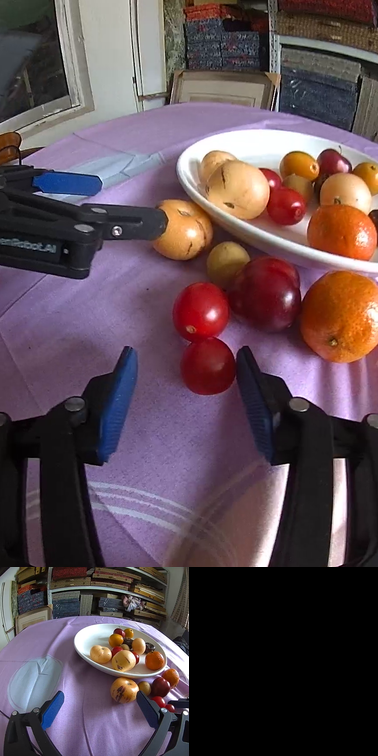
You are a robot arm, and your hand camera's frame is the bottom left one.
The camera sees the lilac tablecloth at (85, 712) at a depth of 11.9 cm.
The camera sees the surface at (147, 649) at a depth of 21.8 cm.
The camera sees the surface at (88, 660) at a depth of 15.3 cm.
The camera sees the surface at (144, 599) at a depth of 103.2 cm.
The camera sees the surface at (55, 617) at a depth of 110.7 cm.
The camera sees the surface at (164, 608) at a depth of 101.1 cm.
